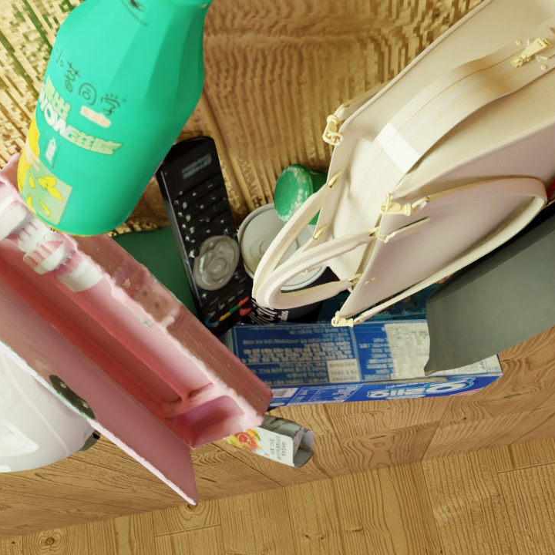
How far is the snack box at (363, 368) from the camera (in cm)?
57.1
